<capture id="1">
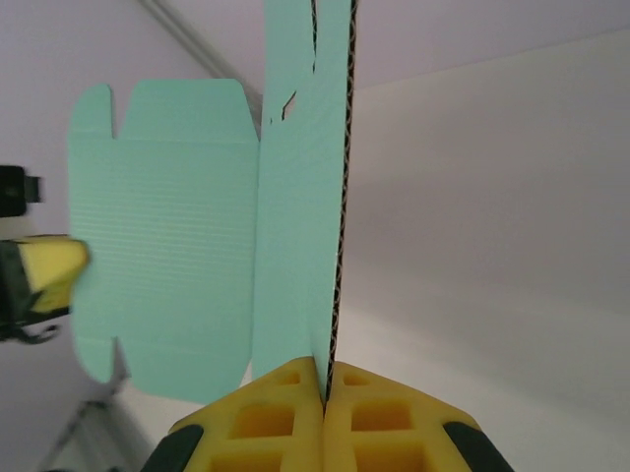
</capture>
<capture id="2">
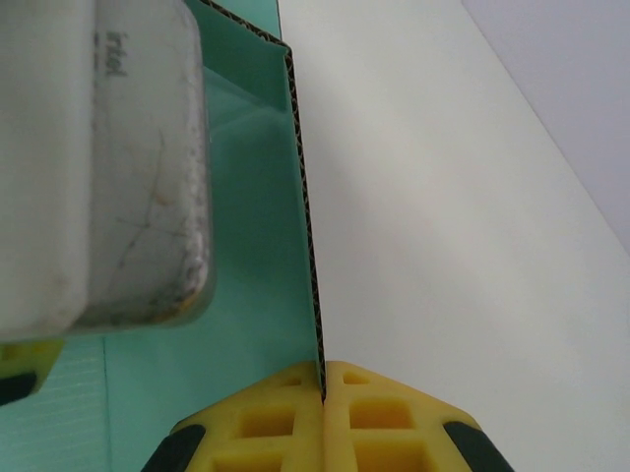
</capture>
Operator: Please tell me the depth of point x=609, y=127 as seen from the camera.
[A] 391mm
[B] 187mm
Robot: A
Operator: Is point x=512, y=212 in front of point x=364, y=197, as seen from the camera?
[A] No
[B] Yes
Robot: A
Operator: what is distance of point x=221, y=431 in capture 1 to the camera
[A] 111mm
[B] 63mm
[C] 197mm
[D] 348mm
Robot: B
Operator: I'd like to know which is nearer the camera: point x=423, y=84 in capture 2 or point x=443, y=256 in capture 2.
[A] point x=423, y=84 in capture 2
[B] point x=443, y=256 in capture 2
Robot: B
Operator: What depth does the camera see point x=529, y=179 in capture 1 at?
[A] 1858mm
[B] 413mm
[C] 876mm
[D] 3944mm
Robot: B
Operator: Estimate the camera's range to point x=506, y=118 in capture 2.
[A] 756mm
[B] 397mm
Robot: B
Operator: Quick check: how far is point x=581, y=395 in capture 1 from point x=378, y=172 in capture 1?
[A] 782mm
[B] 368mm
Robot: B
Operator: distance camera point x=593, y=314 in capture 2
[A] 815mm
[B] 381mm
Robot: B
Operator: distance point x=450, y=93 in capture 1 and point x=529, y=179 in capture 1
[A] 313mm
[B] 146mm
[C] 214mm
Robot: C
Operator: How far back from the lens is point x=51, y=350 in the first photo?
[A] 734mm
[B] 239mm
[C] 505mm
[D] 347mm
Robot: A
